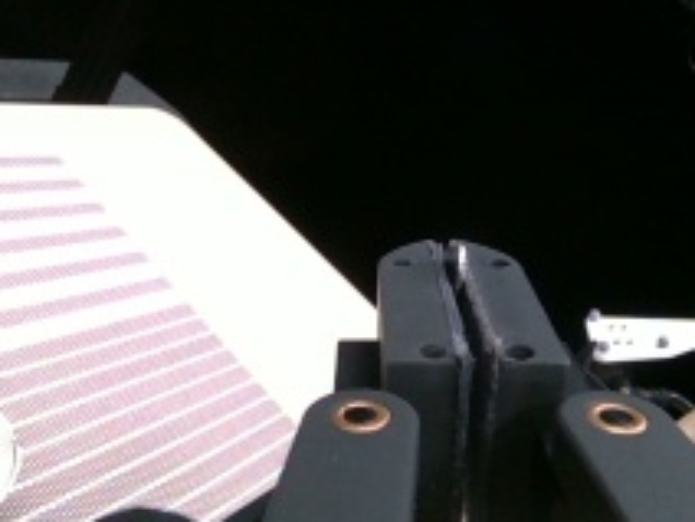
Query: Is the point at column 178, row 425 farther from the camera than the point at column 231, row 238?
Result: No
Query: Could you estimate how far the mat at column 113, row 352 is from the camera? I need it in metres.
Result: 0.362m
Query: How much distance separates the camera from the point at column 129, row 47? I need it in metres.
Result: 1.585m
